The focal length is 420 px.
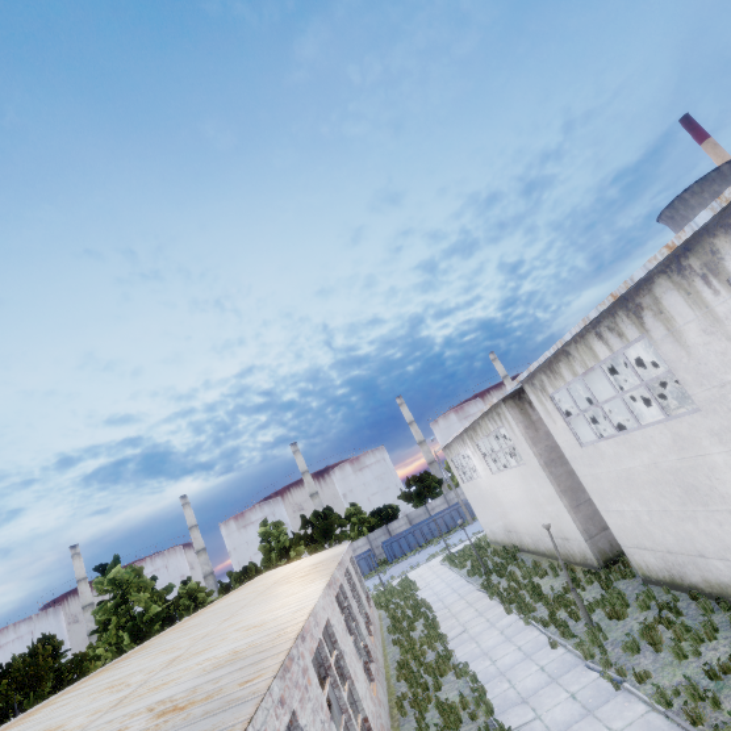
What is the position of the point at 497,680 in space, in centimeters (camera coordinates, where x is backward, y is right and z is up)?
(-1299, 415, -985)

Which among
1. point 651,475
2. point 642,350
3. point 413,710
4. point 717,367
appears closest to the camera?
point 717,367

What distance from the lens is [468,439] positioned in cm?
2631

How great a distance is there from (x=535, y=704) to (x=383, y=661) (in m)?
10.3

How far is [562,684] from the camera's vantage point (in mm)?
11155

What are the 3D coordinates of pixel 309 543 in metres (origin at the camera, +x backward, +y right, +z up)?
(-58.67, -7.60, -24.76)

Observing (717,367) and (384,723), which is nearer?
(717,367)

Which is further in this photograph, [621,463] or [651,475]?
[621,463]

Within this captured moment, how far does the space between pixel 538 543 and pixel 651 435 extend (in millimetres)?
13904

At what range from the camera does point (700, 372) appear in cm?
872

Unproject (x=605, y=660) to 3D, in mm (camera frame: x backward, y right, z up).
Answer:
(-10840, 6334, -7783)

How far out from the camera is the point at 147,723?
5.25m

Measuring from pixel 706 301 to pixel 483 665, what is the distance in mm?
13498

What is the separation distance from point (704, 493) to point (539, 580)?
38.4 ft

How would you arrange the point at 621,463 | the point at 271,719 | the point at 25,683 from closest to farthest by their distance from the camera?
the point at 271,719, the point at 621,463, the point at 25,683

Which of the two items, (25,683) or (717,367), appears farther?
(25,683)

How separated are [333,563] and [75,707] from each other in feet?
35.3

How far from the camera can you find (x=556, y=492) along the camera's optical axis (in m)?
17.7

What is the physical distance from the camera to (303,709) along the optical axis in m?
6.52

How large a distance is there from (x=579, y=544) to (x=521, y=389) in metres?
7.01

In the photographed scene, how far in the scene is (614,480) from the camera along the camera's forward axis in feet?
43.6

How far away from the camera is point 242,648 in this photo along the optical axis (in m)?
7.53

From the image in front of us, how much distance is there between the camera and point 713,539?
1033 centimetres
